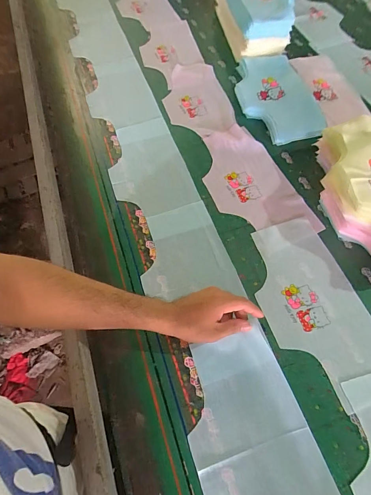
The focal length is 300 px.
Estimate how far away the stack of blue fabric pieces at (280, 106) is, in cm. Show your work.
Edges: (246, 58), (303, 139)
Real span ≈ 24.8 cm
Span in the image = sqrt((303 - 246)^2 + (139 - 58)^2) = 99 px
Depth = focal length * real span / span in the image = 300 * 24.8 / 99 = 75.2 cm
